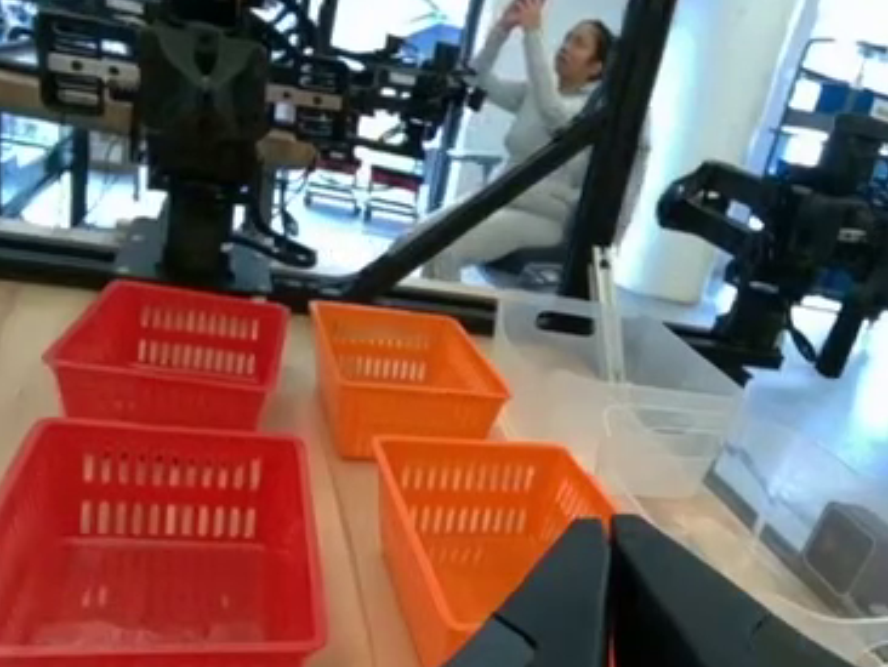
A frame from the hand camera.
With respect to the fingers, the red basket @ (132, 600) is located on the left.
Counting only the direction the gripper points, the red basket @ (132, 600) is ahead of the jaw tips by 0.193 m.
